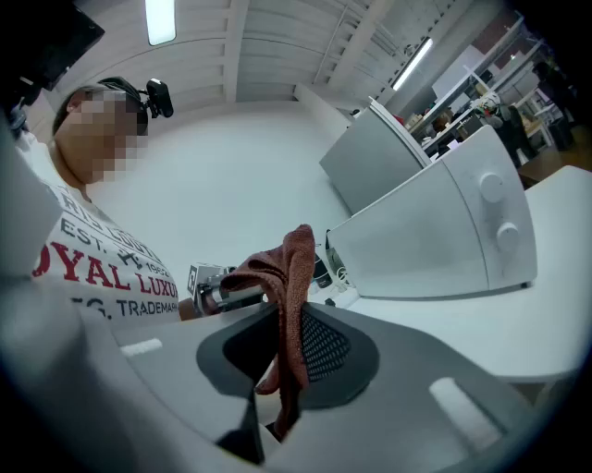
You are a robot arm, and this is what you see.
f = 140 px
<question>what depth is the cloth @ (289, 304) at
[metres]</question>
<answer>Around 0.092 m.</answer>
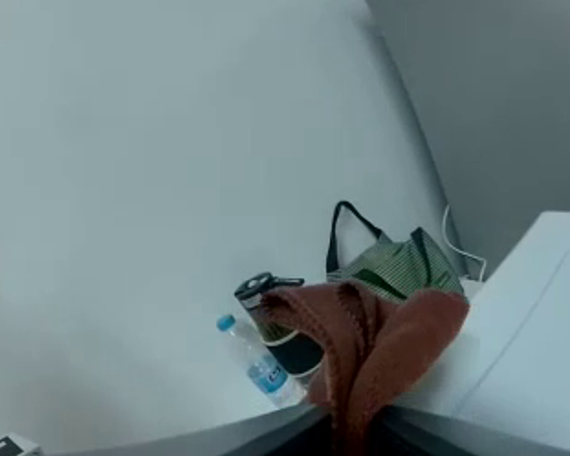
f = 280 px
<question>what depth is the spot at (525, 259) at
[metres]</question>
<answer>Around 0.152 m.</answer>
